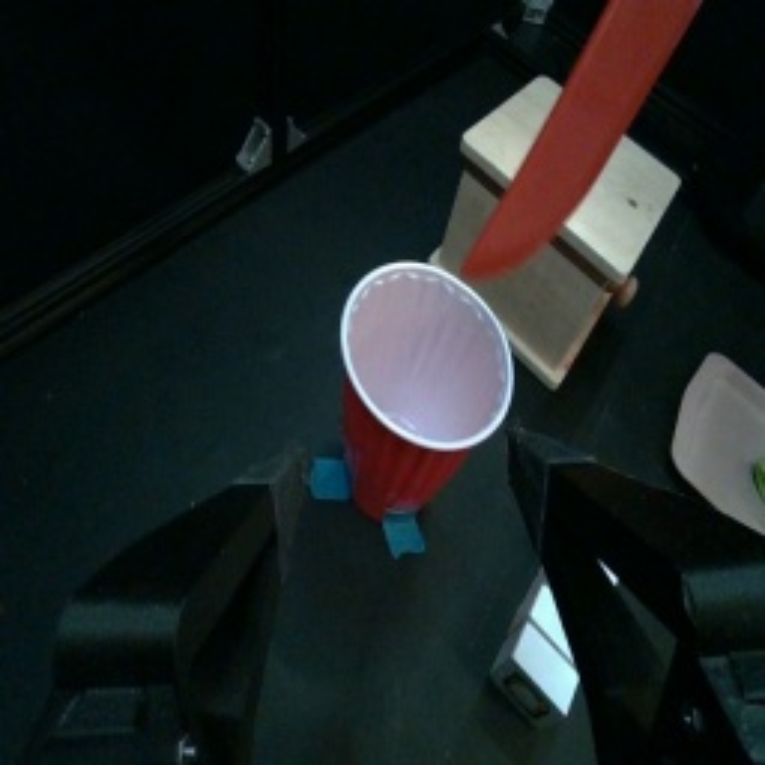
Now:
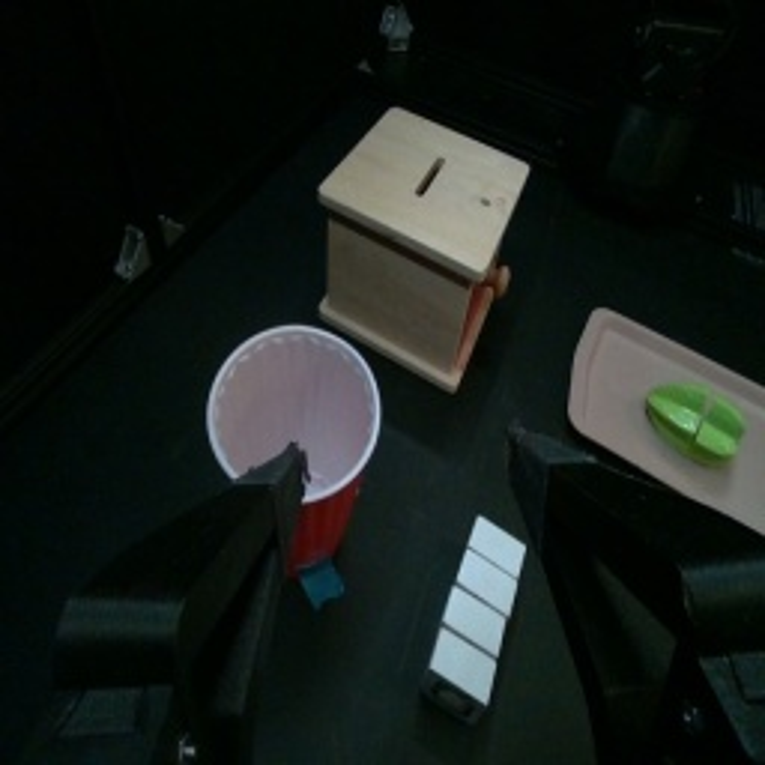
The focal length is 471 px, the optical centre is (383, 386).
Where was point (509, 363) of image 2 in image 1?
[613, 378]
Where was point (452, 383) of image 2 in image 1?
[555, 380]
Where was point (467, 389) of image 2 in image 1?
[569, 392]
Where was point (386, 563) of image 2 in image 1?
[468, 537]
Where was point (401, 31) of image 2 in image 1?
[540, 3]
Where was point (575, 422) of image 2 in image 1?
[677, 462]
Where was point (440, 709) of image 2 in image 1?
[506, 701]
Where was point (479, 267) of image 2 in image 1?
[622, 268]
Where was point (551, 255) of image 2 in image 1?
[669, 282]
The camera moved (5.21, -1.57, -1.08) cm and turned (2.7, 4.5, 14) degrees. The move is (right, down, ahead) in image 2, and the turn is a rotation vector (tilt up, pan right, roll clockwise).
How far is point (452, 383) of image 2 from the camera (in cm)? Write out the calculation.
In image 1: (555, 380)
Lens distortion: small
Corrected for the turn = (555, 380) rotated by (-2.7, -4.5, -14) degrees = (511, 366)
Parallax in x = 511 − 452 = 59 px
Pixels from centre = 511 − 383 = 128 px
Depth = (focal length × move right − pixels from centre × move ahead) / parallax = (471 × 5.21 − 128 × (-1.08)) / 59 = (2453.91 − (-138.24)) / 59 = 2592.15 / 59 = 43.9 cm
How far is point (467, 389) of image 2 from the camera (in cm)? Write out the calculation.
In image 1: (569, 392)
Lens distortion: small
Corrected for the turn = (569, 392) rotated by (-2.7, -4.5, -14) degrees = (526, 374)
Parallax in x = 526 − 467 = 59 px
Pixels from centre = 526 − 383 = 143 px
Depth = (focal length × move right − pixels from centre × move ahead) / parallax = (471 × 5.21 − 143 × (-1.08)) / 59 = (2453.91 − (-154.44)) / 59 = 2608.35 / 59 = 44.2 cm
